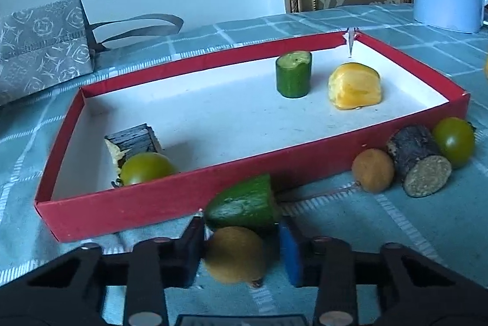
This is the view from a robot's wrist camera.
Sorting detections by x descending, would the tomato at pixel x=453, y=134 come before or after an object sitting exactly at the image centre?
before
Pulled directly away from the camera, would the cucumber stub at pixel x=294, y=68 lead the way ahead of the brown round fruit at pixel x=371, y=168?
yes
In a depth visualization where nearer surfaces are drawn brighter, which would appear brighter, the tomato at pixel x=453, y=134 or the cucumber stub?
the tomato
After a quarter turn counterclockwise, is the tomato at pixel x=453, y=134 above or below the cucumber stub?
above
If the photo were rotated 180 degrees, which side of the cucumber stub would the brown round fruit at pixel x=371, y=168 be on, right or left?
left
